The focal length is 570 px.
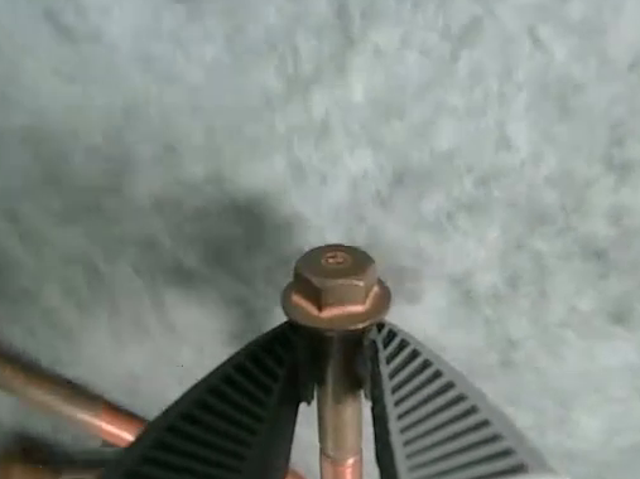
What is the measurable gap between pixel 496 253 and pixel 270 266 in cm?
5.4

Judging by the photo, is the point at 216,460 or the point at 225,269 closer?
the point at 216,460

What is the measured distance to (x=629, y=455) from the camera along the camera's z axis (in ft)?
0.54

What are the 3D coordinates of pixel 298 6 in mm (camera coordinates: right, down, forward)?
(-4, -45, 110)

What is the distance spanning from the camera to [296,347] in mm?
117

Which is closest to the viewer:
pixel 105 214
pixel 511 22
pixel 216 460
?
pixel 216 460

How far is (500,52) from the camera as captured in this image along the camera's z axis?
11.2 cm

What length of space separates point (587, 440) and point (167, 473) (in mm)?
129

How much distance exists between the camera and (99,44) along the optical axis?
4.55 inches

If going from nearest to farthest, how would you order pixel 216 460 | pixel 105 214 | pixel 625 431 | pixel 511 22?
pixel 216 460 < pixel 511 22 < pixel 105 214 < pixel 625 431

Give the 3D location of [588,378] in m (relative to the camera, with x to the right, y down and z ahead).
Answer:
(0.072, 0.038, 0.150)

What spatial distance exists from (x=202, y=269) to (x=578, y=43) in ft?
0.31

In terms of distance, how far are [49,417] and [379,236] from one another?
0.11 meters

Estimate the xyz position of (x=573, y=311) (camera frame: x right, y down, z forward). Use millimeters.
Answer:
(64, 18, 140)

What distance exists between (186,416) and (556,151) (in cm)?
9.1

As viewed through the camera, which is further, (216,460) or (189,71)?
(189,71)

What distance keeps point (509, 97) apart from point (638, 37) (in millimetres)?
26

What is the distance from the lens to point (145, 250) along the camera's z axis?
13.7 centimetres

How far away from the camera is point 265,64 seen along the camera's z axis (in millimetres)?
116

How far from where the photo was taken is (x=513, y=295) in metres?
0.14

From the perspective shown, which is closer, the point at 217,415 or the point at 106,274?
the point at 217,415

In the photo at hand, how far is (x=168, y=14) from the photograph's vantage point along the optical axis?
4.42 inches

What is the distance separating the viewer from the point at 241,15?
112 millimetres
